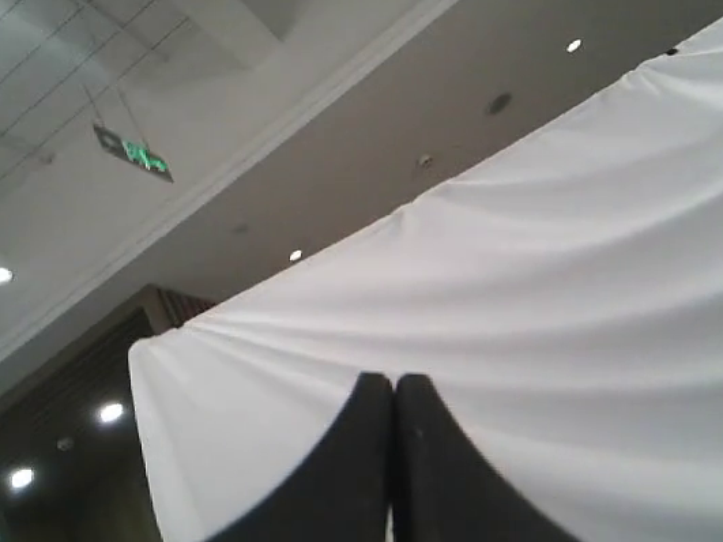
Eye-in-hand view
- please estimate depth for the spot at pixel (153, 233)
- Looks like 345.8 cm.
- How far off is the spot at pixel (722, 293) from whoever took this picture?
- Maybe 106.9 cm.
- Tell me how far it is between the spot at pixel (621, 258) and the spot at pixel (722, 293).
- Approximately 16.2 cm.
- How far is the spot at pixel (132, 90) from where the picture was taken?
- About 373.3 cm from the camera.
